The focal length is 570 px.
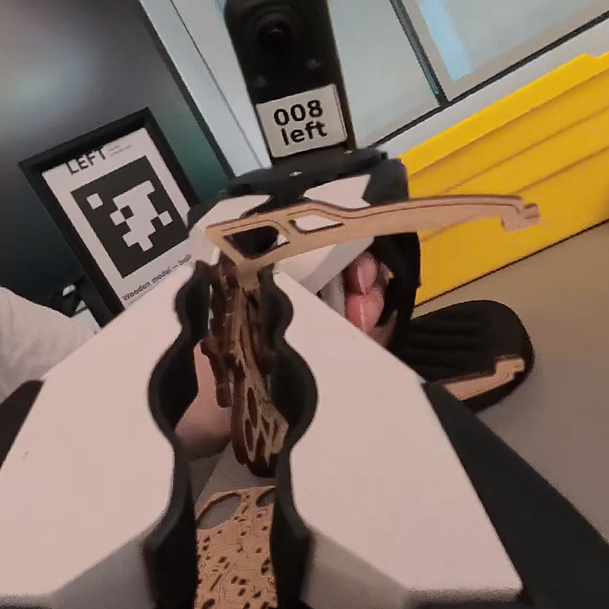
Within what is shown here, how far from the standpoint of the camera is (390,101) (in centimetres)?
282.6

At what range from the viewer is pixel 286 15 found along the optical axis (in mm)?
250

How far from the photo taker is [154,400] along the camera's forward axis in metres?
0.09

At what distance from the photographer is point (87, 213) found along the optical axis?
837 mm

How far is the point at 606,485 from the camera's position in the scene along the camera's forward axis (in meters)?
0.22

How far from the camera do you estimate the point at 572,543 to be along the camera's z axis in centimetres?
7.3

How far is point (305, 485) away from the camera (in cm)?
7.6

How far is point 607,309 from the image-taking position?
0.34m

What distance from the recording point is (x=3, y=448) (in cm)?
7.7
